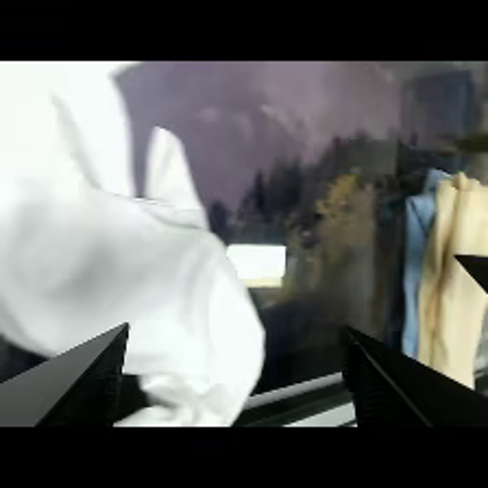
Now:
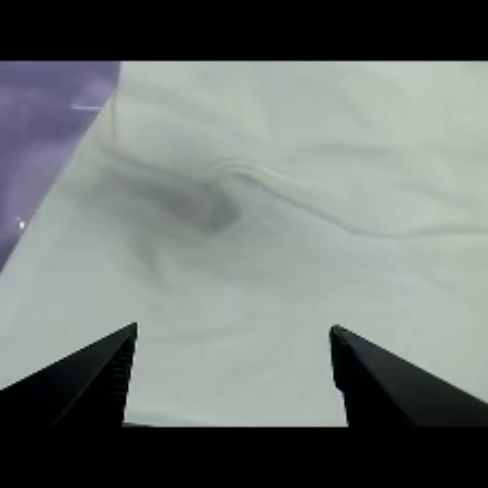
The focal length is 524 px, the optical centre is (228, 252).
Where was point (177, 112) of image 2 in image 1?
out of view
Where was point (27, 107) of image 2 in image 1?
out of view
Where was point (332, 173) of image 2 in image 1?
out of view
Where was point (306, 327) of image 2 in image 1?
out of view
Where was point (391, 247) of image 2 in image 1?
out of view
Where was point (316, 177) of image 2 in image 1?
out of view
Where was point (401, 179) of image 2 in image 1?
out of view
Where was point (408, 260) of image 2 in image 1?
out of view
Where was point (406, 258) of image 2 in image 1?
out of view
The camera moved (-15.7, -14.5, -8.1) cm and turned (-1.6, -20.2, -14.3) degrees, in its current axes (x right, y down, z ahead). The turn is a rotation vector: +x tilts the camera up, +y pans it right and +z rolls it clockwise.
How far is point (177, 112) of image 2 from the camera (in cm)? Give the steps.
Match in image 1: out of view, so can't triangulate
Depth: about 31.6 cm
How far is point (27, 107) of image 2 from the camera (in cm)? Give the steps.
Match in image 1: out of view, so can't triangulate
Depth: about 28.7 cm
